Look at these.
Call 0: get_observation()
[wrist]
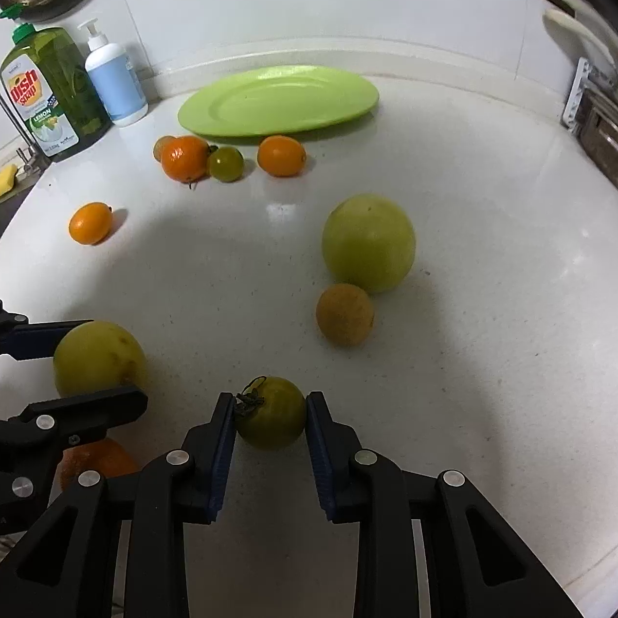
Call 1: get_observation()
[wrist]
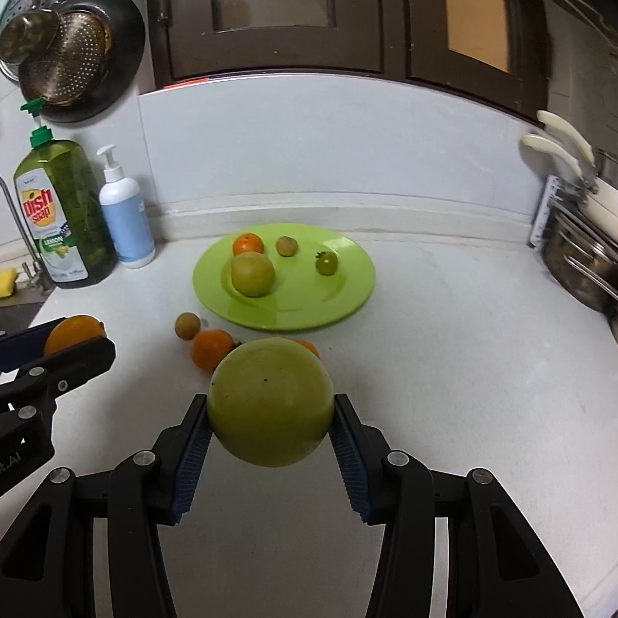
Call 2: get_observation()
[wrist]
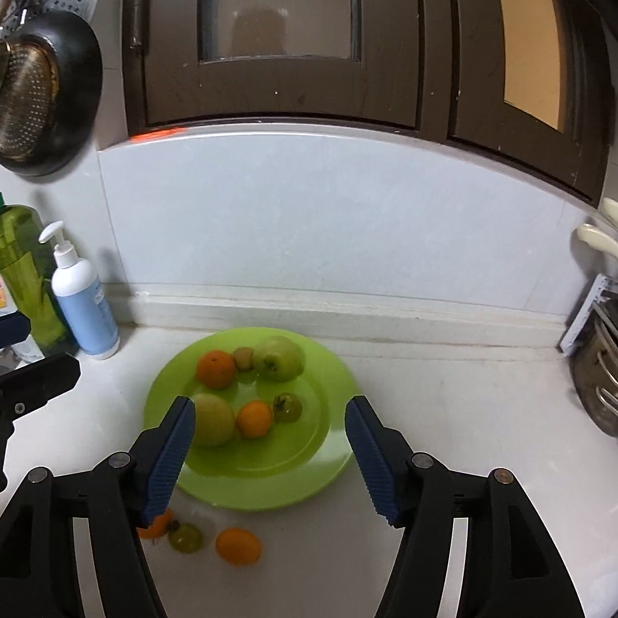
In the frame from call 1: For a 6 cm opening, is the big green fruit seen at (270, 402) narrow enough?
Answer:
Yes
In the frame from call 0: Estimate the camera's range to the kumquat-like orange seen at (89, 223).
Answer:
19.4 cm
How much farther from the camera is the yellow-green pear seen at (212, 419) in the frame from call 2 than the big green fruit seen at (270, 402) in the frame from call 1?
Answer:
15.7 cm
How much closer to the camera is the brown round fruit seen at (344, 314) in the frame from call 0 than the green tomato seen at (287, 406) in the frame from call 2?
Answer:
15.0 cm
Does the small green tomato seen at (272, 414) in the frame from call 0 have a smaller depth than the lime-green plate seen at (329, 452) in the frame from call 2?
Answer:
Yes
